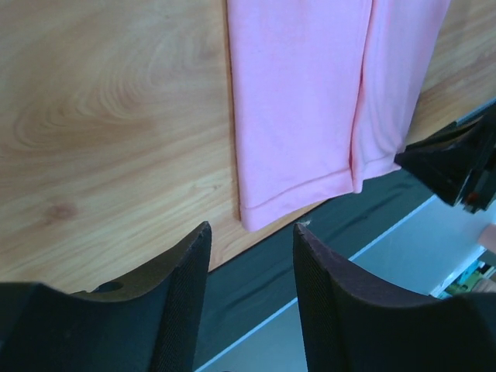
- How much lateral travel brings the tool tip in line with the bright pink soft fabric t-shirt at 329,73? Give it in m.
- Right by 0.061 m
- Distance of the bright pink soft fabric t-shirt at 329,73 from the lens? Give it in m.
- 0.237 m
